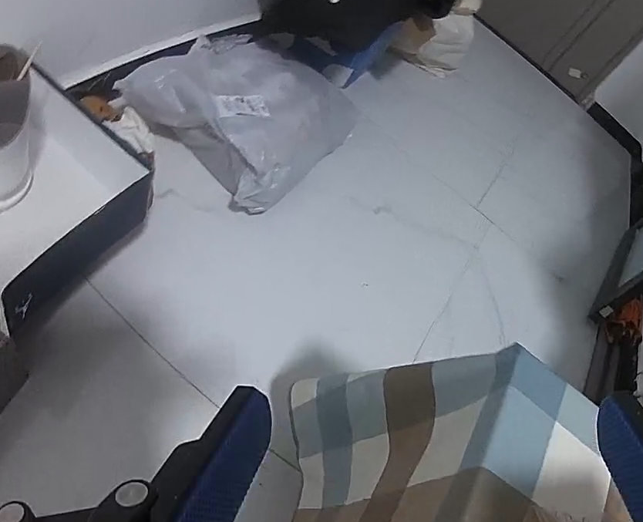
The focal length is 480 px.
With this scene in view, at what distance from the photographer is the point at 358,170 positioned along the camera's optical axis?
1008 millimetres

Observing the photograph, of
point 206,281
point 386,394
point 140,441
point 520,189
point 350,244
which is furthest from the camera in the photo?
point 520,189

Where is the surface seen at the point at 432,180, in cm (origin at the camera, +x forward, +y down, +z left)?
(110.2, -19.5, -26.2)

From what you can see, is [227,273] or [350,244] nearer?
[227,273]

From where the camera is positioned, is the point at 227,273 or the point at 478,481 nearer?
the point at 478,481

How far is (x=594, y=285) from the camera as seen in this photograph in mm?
1147

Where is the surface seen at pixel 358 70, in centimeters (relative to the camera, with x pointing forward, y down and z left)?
(115.9, -49.0, -7.8)

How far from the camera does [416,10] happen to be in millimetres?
967

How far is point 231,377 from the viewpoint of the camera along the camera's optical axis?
0.652m

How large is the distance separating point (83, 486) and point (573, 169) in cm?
170.3

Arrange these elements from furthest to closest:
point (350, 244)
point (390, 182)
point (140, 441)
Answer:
point (390, 182) > point (350, 244) > point (140, 441)

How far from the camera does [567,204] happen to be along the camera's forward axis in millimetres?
1342

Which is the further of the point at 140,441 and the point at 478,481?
the point at 140,441

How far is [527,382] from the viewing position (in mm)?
277

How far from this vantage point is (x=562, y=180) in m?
1.421

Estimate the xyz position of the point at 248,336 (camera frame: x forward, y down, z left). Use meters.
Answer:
(0.698, 0.110, 0.111)

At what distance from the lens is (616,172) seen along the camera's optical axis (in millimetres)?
1722

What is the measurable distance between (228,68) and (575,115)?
1.723m

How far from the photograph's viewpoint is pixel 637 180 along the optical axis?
1.725 meters

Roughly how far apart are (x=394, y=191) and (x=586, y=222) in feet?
2.424

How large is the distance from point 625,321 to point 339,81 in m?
0.934

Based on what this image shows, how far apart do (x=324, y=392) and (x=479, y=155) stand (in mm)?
995

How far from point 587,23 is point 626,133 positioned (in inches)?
23.51
